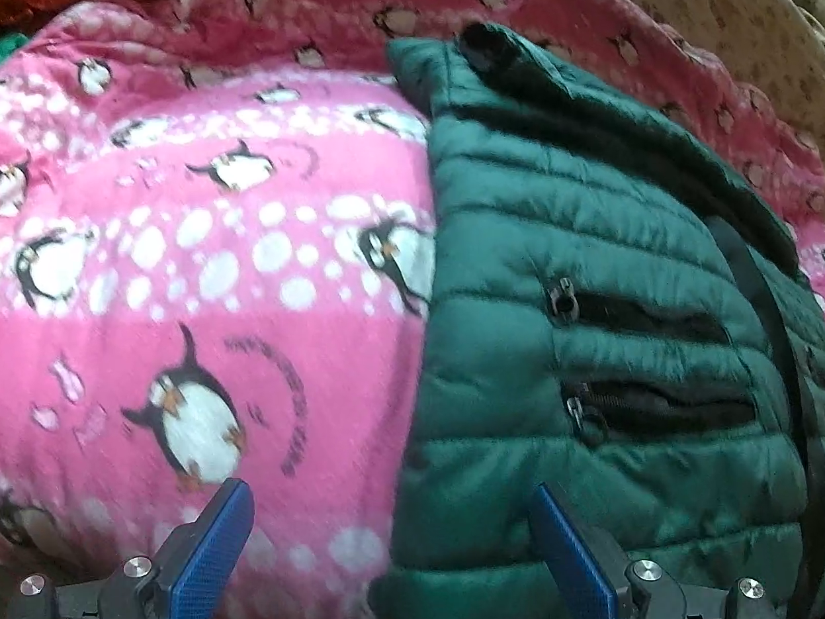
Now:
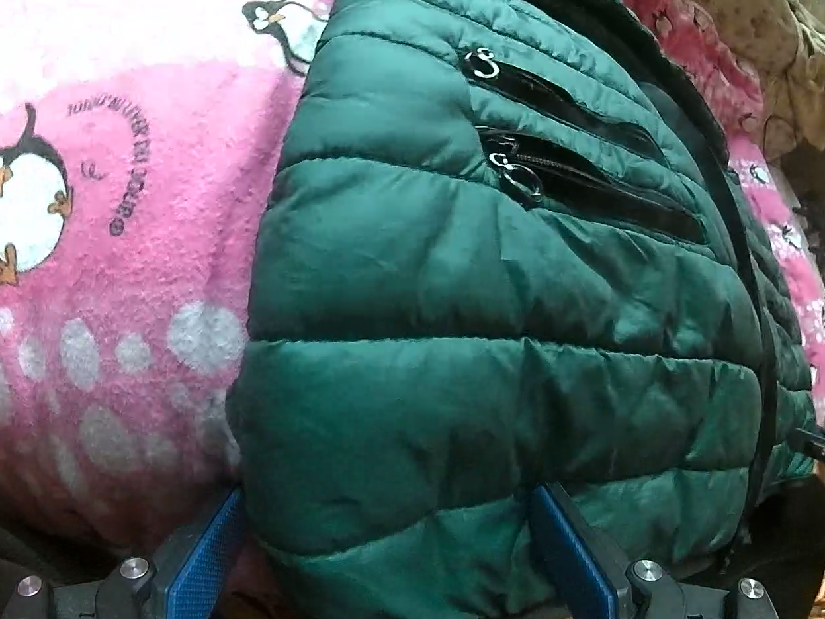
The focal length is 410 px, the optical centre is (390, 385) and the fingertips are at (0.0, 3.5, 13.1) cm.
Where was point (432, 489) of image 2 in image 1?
out of view
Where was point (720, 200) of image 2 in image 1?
[776, 353]
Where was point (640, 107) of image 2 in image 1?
[706, 275]
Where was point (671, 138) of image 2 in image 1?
[735, 303]
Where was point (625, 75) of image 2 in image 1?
[695, 231]
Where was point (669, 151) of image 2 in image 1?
[731, 323]
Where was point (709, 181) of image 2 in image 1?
[770, 331]
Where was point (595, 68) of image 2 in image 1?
[666, 242]
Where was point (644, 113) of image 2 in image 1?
[710, 281]
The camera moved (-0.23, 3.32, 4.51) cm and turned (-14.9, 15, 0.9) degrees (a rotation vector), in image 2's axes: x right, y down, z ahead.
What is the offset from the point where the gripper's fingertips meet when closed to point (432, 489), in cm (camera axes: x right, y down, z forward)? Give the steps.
Same point in image 1: out of view, so can't triangulate
Depth by eye ≈ 8.7 cm
Right of the camera = (x - centre x) · depth / focal length = (432 - 390) · 8.7 / 410 = 0.9 cm
Down from the camera = (y - centre y) · depth / focal length = (489 - 385) · 8.7 / 410 = 2.2 cm
From the fingertips = (right, down, depth) - fingertips = (0.9, 2.2, 8.7) - (0.0, 3.5, 13.1) = (0.9, -1.3, -4.4) cm
If I closed now, would that point be between the fingertips? no
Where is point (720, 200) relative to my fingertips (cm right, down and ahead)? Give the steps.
Same point in image 1: (776, 353)
Lens distortion: too large to triangulate
Depth by eye ≈ 15.5 cm
Right of the camera ≈ 18.5 cm
Down from the camera ≈ -10.3 cm
From the fingertips = (right, down, depth) - fingertips = (18.5, -10.3, 15.5) - (0.0, 3.5, 13.1) = (18.5, -13.8, 2.4) cm
If I closed now, would that point be between the fingertips? no
